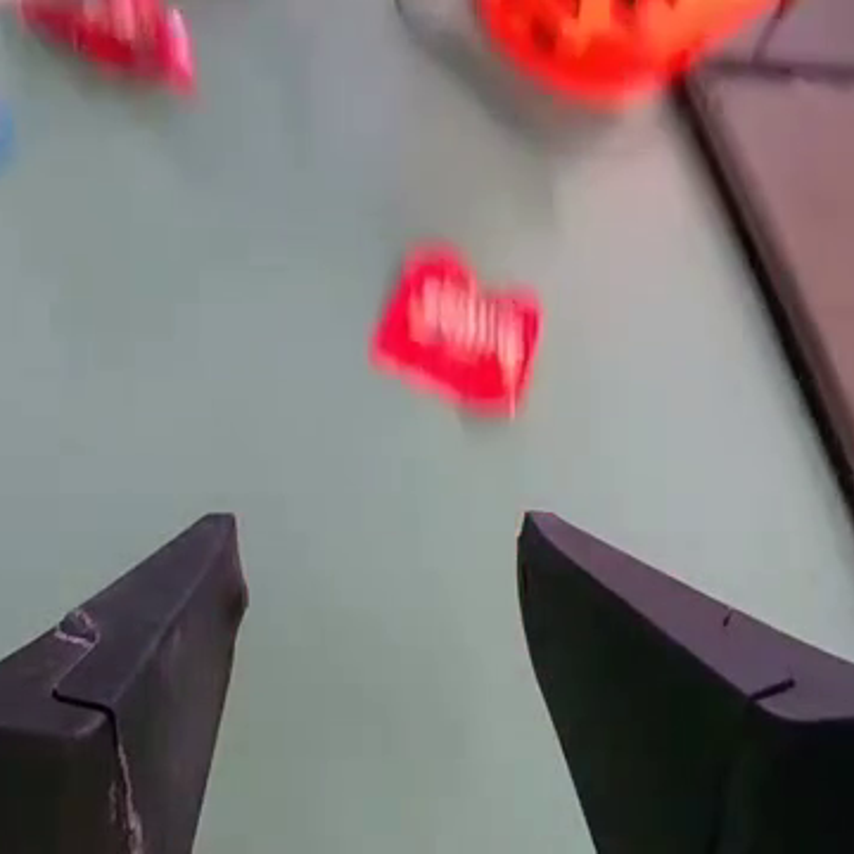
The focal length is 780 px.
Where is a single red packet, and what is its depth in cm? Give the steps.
Location: (456, 330)
Endpoints: (389, 295), (533, 364)
Apparent size = sqrt((533 - 389)^2 + (364 - 295)^2) = 160 px
Real size: about 8.3 cm
Depth = focal length * real size / apparent size = 780 * 8.3 / 160 = 40.5 cm
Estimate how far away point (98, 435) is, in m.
0.33
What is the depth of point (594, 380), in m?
0.43
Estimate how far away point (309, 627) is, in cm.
33.3
